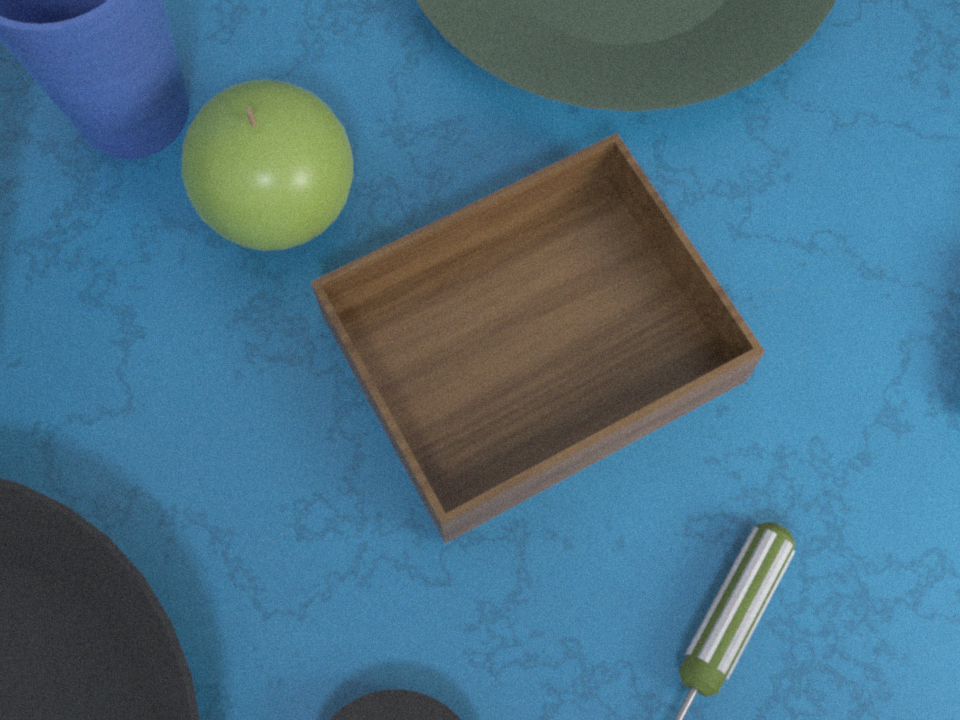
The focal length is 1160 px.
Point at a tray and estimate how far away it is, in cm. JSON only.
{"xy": [534, 334], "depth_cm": 51.0}
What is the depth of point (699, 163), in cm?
54.3
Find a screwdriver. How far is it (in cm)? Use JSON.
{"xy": [735, 611], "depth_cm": 45.3}
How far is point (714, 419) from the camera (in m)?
0.499
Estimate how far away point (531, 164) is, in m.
0.543
